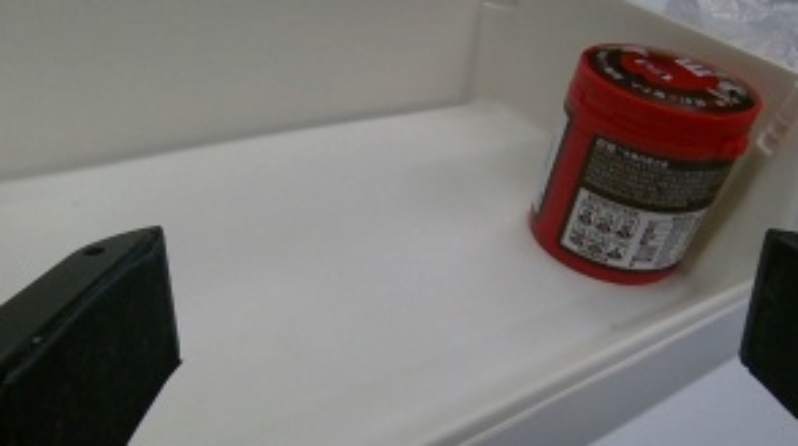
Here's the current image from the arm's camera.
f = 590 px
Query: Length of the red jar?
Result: 8.6cm
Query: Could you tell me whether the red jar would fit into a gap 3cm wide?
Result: nope
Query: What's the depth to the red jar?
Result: 20.0cm
